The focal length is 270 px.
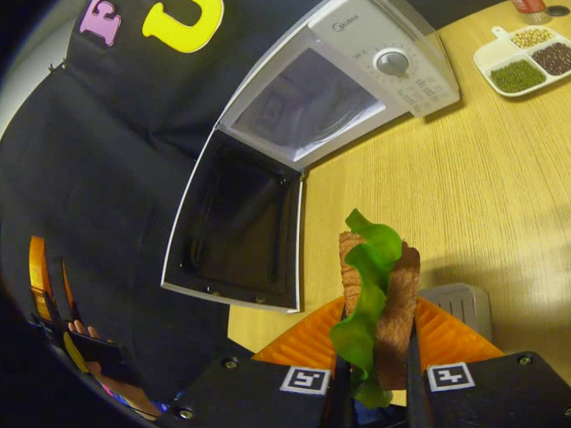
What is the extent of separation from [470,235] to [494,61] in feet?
0.998

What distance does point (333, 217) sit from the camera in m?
0.462

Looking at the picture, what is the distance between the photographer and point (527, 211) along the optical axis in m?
0.181

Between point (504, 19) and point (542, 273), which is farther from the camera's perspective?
point (504, 19)

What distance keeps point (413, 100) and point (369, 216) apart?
0.208m

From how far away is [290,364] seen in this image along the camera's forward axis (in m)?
0.085

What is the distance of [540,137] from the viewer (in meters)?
0.178

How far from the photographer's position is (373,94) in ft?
1.135

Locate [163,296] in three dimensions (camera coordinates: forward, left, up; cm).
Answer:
(103.7, 57.0, -41.0)

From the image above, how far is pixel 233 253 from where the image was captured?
1.408 feet

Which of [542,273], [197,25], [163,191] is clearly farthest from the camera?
[163,191]

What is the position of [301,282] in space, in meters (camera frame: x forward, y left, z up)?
(0.466, -0.022, -0.139)

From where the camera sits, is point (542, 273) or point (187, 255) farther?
point (187, 255)

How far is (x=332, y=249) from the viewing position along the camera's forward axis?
0.436 m

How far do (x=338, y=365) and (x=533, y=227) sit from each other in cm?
24.1

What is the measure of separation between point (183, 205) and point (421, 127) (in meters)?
0.405

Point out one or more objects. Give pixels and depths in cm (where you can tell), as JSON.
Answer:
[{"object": "small white tray", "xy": [457, 302], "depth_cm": 18.7}, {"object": "sandwich", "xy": [375, 298]}, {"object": "divided dish", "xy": [531, 58], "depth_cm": 17.8}, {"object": "white microwave", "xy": [346, 72], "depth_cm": 32.2}, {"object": "microwave door", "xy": [237, 224], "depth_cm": 45.8}]

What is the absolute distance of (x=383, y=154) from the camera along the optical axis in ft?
1.336
